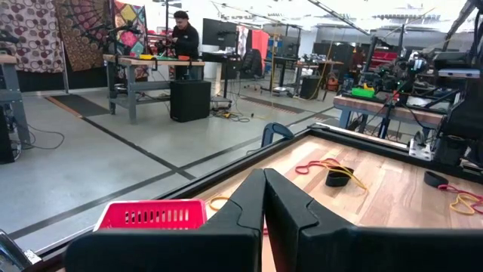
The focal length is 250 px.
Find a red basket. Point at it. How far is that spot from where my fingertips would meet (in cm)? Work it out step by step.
Where the fingertips would meet: at (265, 181), depth ≈ 11.0 cm
Red basket: at (152, 214), depth ≈ 29.1 cm
Ahead = object depth - fingertip depth = 29.1 - 11.0 = 18.1 cm
Right of the fingertips ≈ -11.9 cm
Down from the fingertips ≈ 7.1 cm
Total distance = √(ahead² + right² + down²) = √(18.1² + (-11.9)² + 7.1²) = 22.8 cm
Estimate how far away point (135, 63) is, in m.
2.921
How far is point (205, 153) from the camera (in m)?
2.731
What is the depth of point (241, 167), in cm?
51.5
